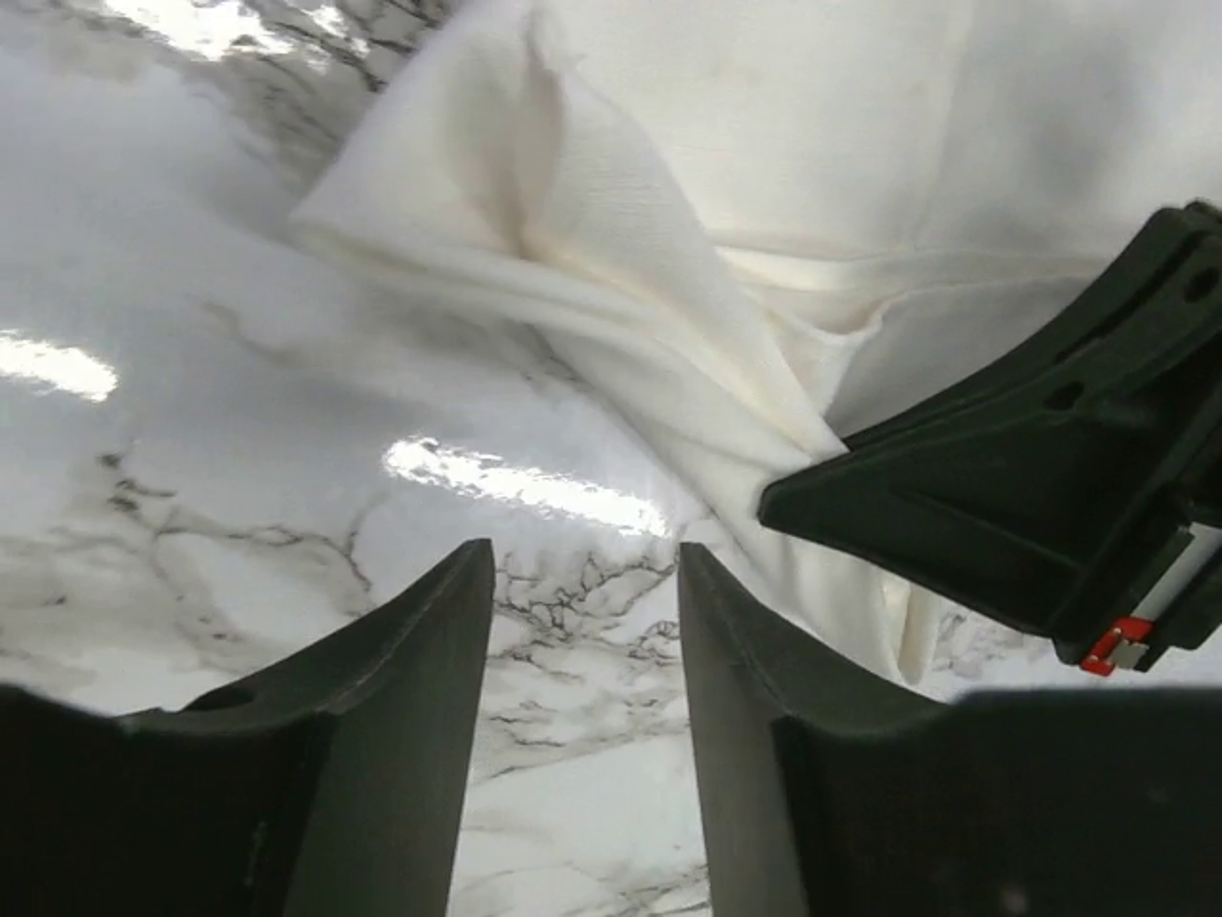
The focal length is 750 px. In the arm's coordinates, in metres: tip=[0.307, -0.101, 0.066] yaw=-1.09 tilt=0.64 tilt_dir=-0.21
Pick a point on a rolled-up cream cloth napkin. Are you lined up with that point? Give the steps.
Rolled-up cream cloth napkin: pixel (774, 218)
Spot straight below the gripper: (505, 469)
Offset right in the image: about 0.075 m
Offset up in the image: about 0.059 m
Image right, in the arm's axes = (cos(yaw), sin(yaw)) = (cos(-1.09), sin(-1.09)) = (0.462, -0.887)
Image up, in the arm's axes = (-sin(yaw), cos(yaw)) = (0.887, 0.462)
Move = offset right * image right + offset up * image up = 0.075 * (0.462, -0.887) + 0.059 * (0.887, 0.462) = (0.087, -0.039) m
Goal = tip + move = (0.307, -0.101) + (0.087, -0.039) = (0.394, -0.140) m
Distance to move = sqrt(0.087^2 + (-0.039)^2) = 0.095 m
Lined up (within 0.02 m)? 0.095 >= 0.02, so no
